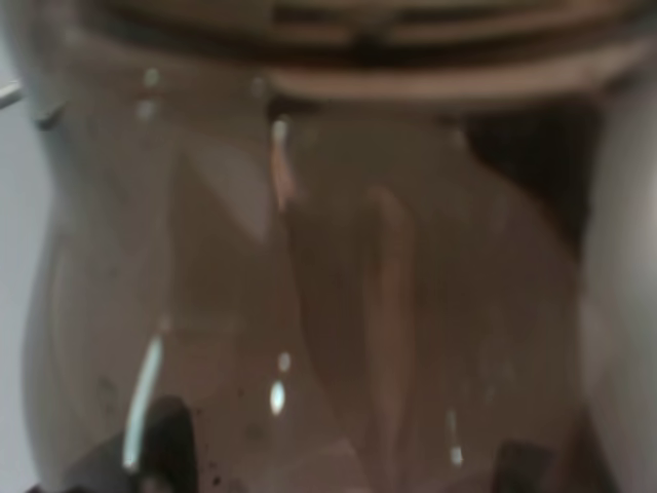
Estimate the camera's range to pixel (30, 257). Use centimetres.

29.0 centimetres or so.

